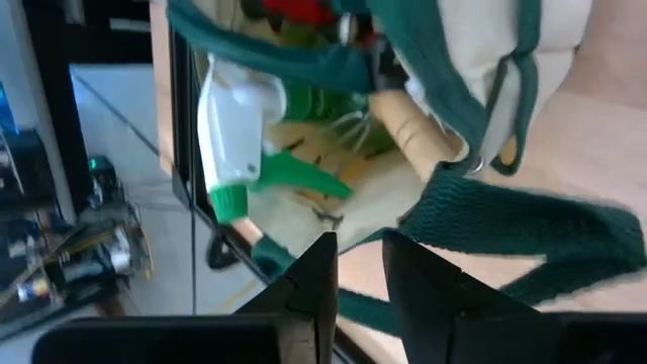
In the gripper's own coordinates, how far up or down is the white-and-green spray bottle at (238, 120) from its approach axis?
up: 3.3 cm
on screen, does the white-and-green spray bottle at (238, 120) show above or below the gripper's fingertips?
above
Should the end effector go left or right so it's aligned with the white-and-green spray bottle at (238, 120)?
left
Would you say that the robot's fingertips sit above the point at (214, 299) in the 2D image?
yes
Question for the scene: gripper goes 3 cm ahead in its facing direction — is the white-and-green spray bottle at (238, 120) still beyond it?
yes
